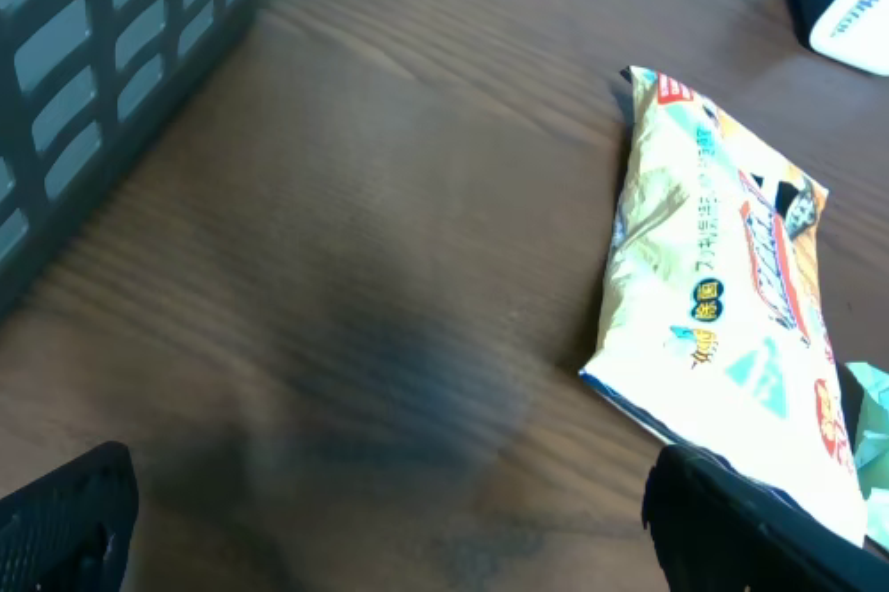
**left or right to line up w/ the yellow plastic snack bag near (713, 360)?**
Right

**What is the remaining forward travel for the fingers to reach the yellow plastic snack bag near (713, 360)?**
9.7 centimeters

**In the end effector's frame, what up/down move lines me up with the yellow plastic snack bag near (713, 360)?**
Down: 4.4 centimeters

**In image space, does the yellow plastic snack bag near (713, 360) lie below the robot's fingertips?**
No

